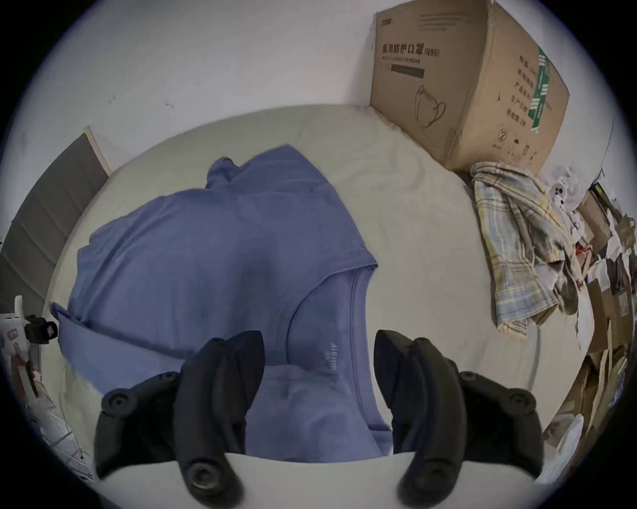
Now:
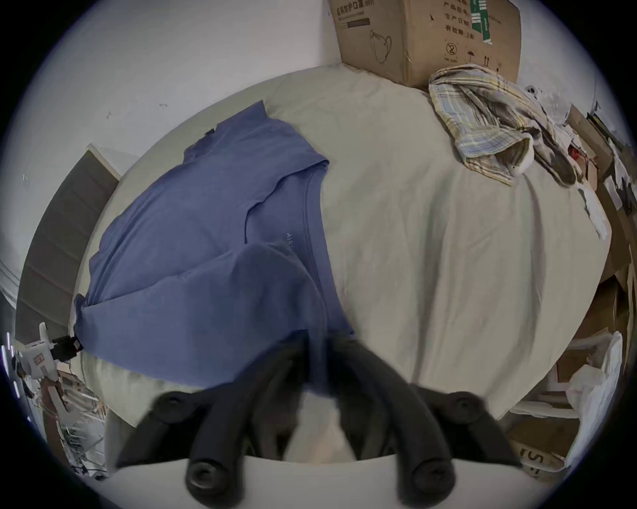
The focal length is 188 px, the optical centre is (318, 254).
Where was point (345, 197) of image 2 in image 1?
hidden
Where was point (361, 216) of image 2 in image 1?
hidden
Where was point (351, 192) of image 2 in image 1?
hidden
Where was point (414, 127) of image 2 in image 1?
[464, 263]
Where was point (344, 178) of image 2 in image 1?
hidden
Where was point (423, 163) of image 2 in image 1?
[466, 331]
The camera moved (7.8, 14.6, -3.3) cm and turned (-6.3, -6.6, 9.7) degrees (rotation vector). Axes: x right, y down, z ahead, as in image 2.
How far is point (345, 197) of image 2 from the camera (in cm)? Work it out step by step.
Match in image 1: hidden, so can't triangulate
Estimated depth ≈ 17.5 cm
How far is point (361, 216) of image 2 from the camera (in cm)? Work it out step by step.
Match in image 1: hidden, so can't triangulate
Estimated depth ≈ 16.2 cm
